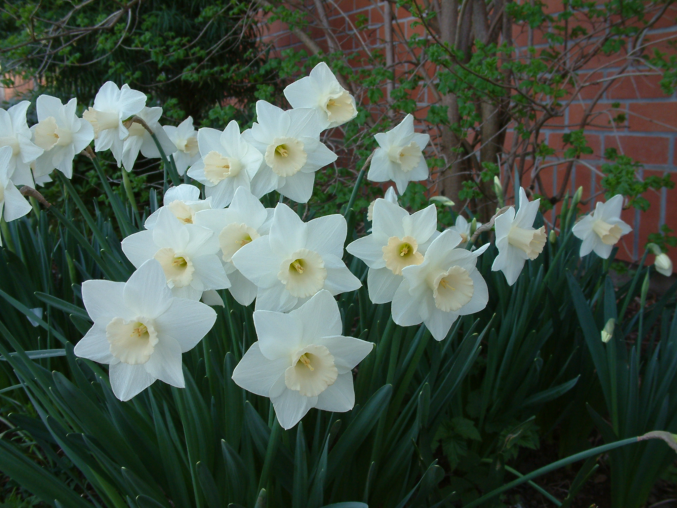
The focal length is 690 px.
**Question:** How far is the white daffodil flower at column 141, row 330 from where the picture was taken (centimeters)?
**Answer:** 48.7

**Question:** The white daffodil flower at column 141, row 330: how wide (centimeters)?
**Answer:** 9.5

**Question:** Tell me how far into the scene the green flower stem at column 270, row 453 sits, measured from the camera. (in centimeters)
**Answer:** 54.1

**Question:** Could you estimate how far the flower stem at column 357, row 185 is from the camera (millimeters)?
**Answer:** 693

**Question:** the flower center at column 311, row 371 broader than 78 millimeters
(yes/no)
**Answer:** No

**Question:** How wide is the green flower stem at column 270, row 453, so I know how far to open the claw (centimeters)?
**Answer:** 0.8

